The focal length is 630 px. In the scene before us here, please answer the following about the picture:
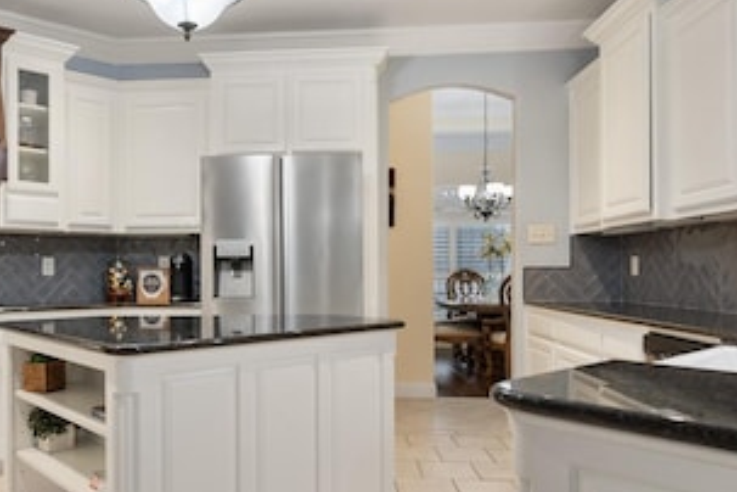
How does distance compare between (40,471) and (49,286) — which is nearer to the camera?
(40,471)

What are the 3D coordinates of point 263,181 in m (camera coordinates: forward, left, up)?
(3.86, 0.67, 0.39)

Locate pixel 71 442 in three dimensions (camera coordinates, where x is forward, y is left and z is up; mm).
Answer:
(2082, 1065, -700)

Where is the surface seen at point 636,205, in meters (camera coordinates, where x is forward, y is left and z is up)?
(3.37, -1.27, 0.18)

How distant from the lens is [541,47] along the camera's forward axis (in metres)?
4.49

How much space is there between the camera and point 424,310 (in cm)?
561

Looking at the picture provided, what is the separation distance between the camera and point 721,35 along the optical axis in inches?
111

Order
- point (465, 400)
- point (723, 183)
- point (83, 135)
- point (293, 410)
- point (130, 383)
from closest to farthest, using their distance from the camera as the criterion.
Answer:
1. point (130, 383)
2. point (293, 410)
3. point (723, 183)
4. point (83, 135)
5. point (465, 400)

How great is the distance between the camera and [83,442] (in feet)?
7.05

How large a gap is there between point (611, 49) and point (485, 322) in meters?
3.09

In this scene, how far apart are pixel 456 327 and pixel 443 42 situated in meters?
3.22

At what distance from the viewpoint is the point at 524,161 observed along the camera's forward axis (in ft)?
14.8

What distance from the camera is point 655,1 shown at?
10.6 ft

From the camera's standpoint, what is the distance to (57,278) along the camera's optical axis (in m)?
4.00

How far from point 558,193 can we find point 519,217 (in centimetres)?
29

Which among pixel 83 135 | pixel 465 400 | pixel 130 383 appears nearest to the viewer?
pixel 130 383

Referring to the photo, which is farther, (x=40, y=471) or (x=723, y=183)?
(x=723, y=183)

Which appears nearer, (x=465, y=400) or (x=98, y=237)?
(x=98, y=237)

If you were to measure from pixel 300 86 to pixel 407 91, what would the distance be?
0.82 metres

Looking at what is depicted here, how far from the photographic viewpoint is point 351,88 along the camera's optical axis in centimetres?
402

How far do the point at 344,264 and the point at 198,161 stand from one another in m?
1.21

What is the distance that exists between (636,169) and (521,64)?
1.45m

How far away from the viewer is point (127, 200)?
4.06 meters
